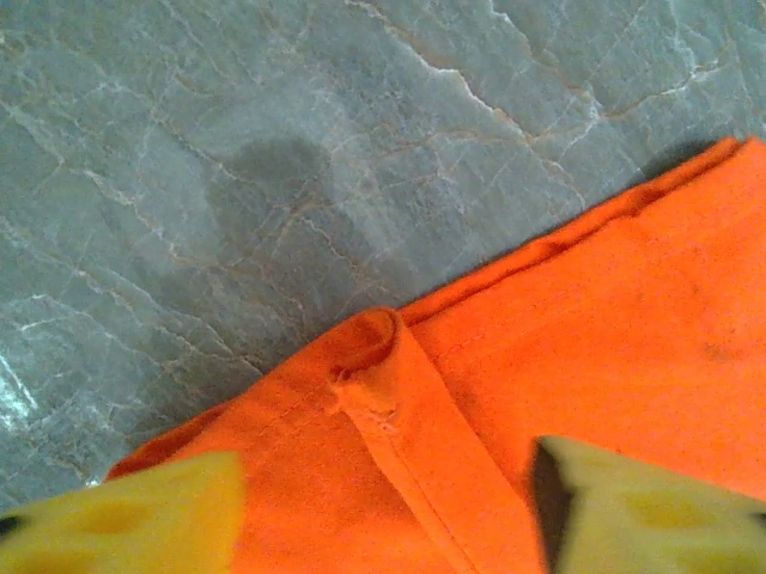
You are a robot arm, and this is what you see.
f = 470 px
Question: Identify whether the orange cloth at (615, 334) is left or right of the gripper in the image. Use a full sentence.
Answer: The orange cloth is positioned to the gripper's right.

Question: please estimate depth for the orange cloth
Use a full sentence.
Answer: The z-distance from the camera to the orange cloth is 15.1 cm.

